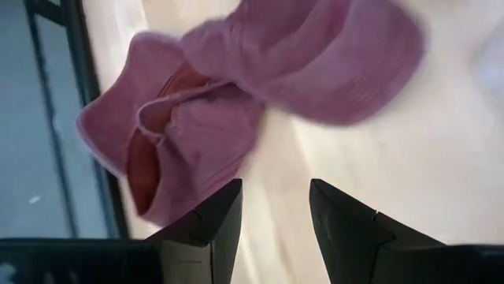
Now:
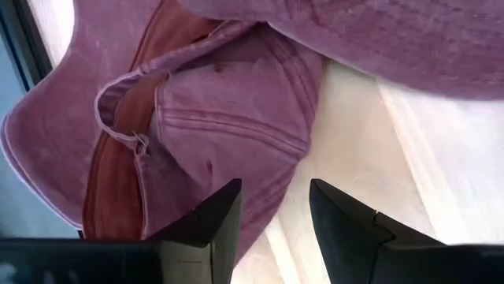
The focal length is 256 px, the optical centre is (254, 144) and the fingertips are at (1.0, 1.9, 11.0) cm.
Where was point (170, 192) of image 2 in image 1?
[176, 167]
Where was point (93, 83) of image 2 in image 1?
[131, 102]
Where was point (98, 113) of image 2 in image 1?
[138, 118]
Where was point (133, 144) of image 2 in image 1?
[155, 138]
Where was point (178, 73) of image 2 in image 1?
[190, 102]
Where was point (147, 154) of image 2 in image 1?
[165, 145]
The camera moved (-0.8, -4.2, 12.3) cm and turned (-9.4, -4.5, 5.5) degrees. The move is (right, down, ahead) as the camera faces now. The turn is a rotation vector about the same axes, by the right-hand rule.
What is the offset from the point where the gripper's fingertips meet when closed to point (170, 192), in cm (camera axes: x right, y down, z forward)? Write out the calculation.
In image 1: (176, 167)
Lens distortion: small
Without the rotation = (176, 167) rotated by (9.4, 4.5, -5.5) degrees = (198, 131)
Parallax in y = 131 - 192 = -61 px
Pixels from centre = 131 - 144 = -13 px
Depth = (focal length · move down - pixels from centre · move ahead) / parallax = (256 · (-4.2) - (-13) · 12.3) / (-61) = (-1075.2 - (-159.9)) / (-61) = -915.3 / (-61) = 15.0 cm
Right of the camera = (x - centre x) · depth / focal length = (170 - 254) · 15.0 / 256 = -4.9 cm
Down from the camera = (y - centre y) · depth / focal length = (192 - 144) · 15.0 / 256 = 2.8 cm
From the fingertips = (right, down, depth) - fingertips = (-4.9, 2.8, 15.0) - (1.0, 1.9, 11.0) = (-5.9, 0.9, 4.0) cm
Between the fingers? no
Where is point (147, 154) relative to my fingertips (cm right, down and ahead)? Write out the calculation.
In image 1: (165, 145)
Lens distortion: small
Without the rotation = (165, 145) rotated by (9.4, 4.5, -5.5) degrees = (185, 111)
Parallax in y = 111 - 154 = -43 px
Pixels from centre = 111 - 144 = -33 px
Depth = (focal length · move down - pixels from centre · move ahead) / parallax = (256 · (-4.2) - (-33) · 12.3) / (-43) = (-1075.2 - (-405.9)) / (-43) = -669.3 / (-43) = 15.6 cm
Right of the camera = (x - centre x) · depth / focal length = (147 - 254) · 15.6 / 256 = -6.5 cm
Down from the camera = (y - centre y) · depth / focal length = (154 - 144) · 15.6 / 256 = 0.6 cm
From the fingertips = (right, down, depth) - fingertips = (-6.5, 0.6, 15.6) - (1.0, 1.9, 11.0) = (-7.5, -1.3, 4.6) cm
Between the fingers? no
